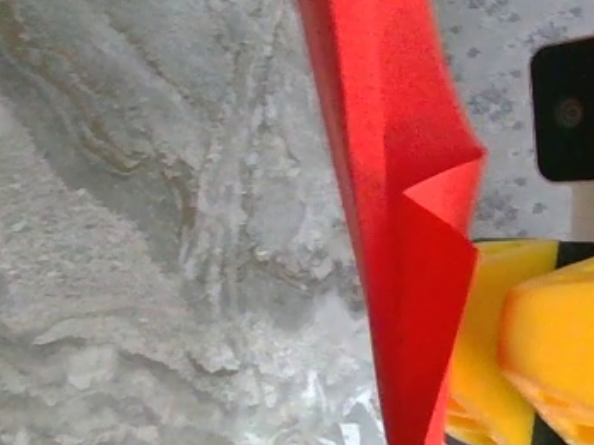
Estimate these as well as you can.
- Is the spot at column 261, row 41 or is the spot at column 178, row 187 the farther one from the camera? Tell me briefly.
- The spot at column 261, row 41.
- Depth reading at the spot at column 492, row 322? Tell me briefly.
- Estimated at 14.7cm.
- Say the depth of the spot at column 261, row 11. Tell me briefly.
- The depth is 37.5cm.
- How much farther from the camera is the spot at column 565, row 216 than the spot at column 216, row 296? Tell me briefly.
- About 33.1cm further away.
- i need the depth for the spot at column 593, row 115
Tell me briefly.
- Its depth is about 18.4cm.
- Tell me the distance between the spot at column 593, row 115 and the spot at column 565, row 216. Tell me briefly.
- My estimate is 51.0cm.
